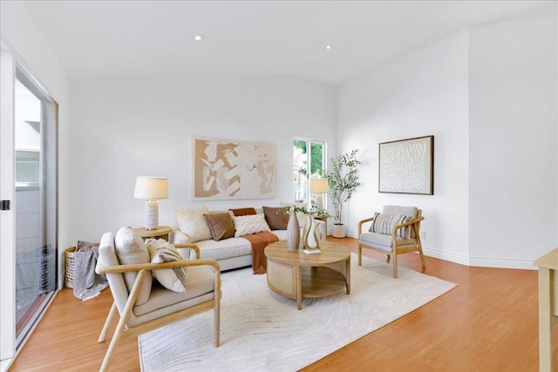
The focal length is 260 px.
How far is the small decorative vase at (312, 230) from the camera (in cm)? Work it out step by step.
Opposite edges: (310, 215), (311, 249)
Actual size ≈ 38.6 cm
Apparent size = √((311 − 310)² + (249 − 215)²) = 34 px
Depth = focal length × actual size ÷ apparent size = 260 × 38.6 ÷ 34 = 295.2 cm
